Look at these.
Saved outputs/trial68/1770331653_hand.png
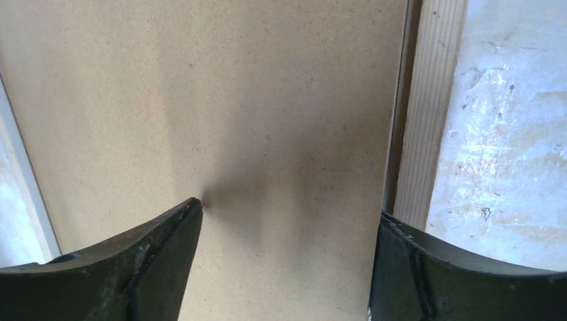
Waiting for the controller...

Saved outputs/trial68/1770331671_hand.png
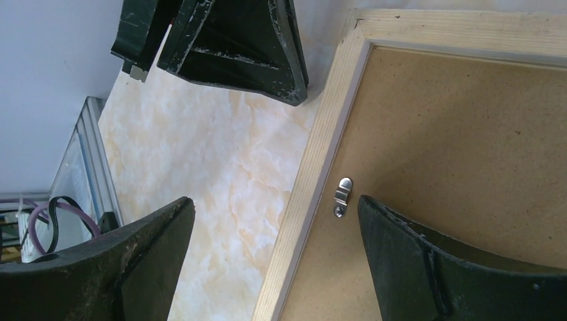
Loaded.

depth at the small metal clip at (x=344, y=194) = 16.1 cm
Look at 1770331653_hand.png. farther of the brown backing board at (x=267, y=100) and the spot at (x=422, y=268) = The brown backing board at (x=267, y=100)
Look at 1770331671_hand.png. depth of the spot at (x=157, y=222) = 10.5 cm
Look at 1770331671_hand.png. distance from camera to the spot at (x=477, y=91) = 12.3 cm
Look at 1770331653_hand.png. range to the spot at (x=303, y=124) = 14.2 cm
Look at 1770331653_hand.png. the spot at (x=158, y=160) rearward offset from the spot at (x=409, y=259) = 10.5 cm
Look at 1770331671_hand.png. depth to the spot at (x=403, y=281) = 9.7 cm
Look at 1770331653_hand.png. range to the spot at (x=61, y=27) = 20.1 cm
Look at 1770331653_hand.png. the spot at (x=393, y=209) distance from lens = 15.6 cm
